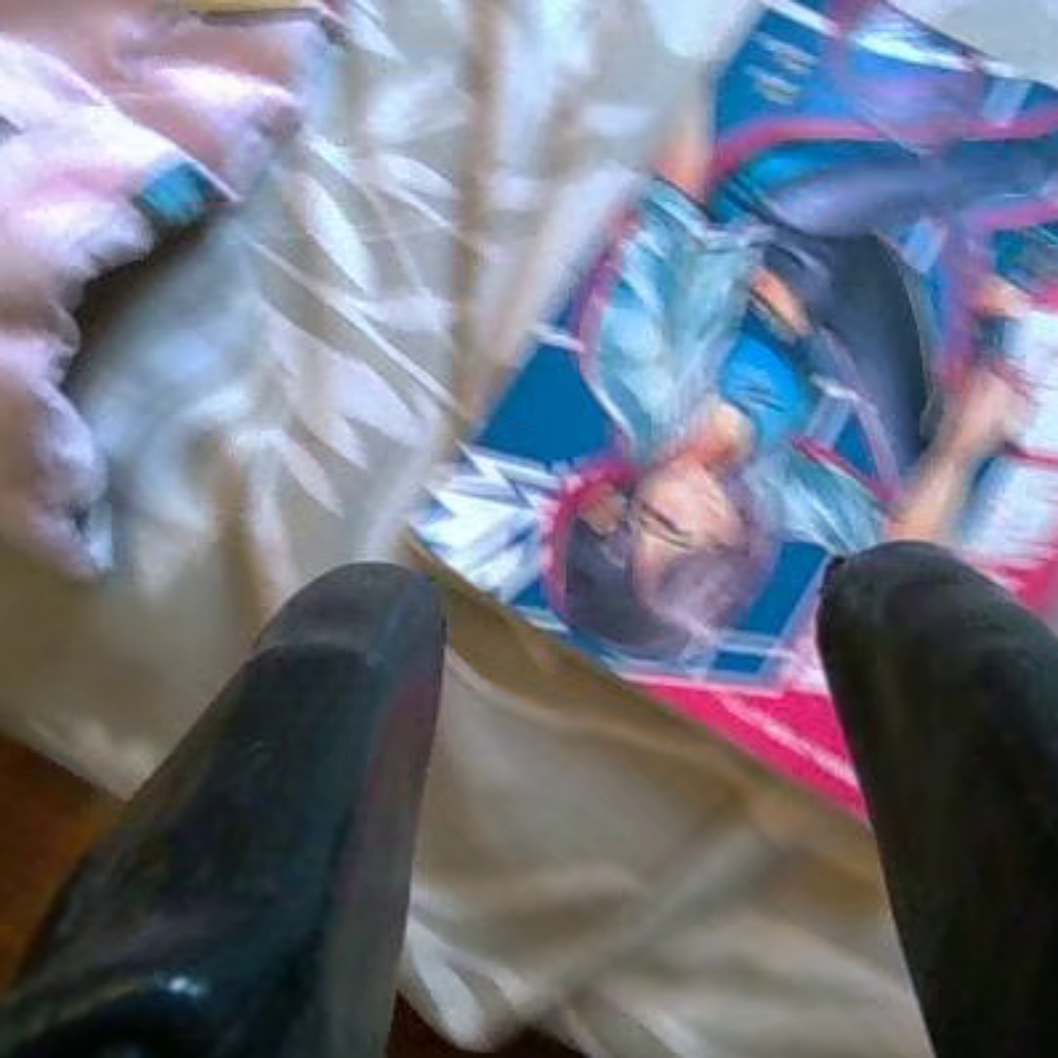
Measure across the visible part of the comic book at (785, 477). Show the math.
Actual size ≈ 19.8 cm
Edges: (656, 694), (1024, 78)
Apparent size = √((1024 - 656)² + (694 - 78)²) = 718 px
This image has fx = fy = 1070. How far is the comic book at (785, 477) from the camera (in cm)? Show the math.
Distance from the camera = focal length × actual size / apparent size = 1070 × 19.8 / 718 = 29.5 cm
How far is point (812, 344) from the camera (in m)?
0.276
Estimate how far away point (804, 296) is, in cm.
27.8
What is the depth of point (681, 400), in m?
0.272
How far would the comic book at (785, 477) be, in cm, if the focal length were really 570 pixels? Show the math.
Distance from the camera = focal length × actual size / apparent size = 570 × 19.8 / 718 = 15.7 cm
